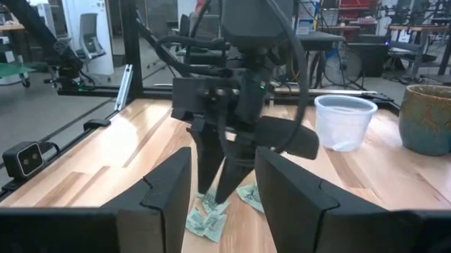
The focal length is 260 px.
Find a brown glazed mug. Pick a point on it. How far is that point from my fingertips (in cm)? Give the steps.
Where the fingertips would meet: at (223, 155), depth ≈ 10.9 cm
Brown glazed mug: at (425, 108), depth ≈ 44.0 cm
Forward = object depth - fingertip depth = 44.0 - 10.9 = 33.1 cm
Right of the fingertips ≈ 38.2 cm
Down from the fingertips ≈ -2.5 cm
Straight-line distance = sqrt(forward^2 + right^2 + down^2) = sqrt(33.1^2 + 38.2^2 + (-2.5)^2) = 50.6 cm
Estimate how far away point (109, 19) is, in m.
3.871
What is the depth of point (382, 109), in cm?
69.0
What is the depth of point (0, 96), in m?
3.709
